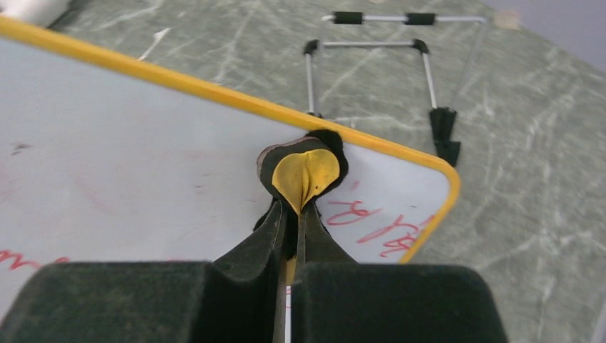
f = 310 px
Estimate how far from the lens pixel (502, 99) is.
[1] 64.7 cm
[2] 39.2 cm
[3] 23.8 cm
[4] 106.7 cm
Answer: 2
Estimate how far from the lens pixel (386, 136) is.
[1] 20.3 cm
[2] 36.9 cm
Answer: 2
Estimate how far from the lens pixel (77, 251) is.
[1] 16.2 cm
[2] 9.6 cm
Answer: 1
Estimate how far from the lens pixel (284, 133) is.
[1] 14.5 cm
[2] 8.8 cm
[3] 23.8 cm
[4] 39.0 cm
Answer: 1
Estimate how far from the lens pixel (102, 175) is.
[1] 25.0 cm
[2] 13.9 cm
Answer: 2
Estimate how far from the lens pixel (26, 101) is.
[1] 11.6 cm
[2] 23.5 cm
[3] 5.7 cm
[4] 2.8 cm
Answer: 1
